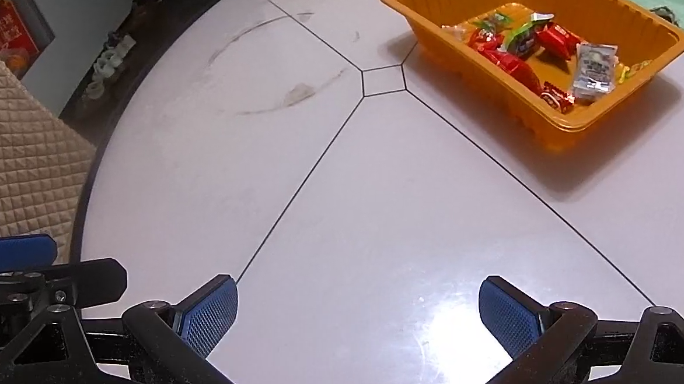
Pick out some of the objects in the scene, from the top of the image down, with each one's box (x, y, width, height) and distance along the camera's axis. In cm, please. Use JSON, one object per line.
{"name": "wrapped candy", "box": [471, 11, 42, 22], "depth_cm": 46.9}
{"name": "wrapped candy", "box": [502, 13, 51, 46], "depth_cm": 41.9}
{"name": "wrapped candy", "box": [535, 22, 47, 39], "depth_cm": 40.6}
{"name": "wrapped candy", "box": [467, 28, 37, 24], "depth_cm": 45.0}
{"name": "wrapped candy", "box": [572, 43, 46, 58], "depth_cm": 37.3}
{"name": "wrapped candy", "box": [482, 50, 60, 44], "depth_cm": 37.4}
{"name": "wrapped candy", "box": [616, 61, 35, 23], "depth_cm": 39.5}
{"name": "wrapped candy", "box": [540, 82, 35, 32], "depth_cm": 37.6}

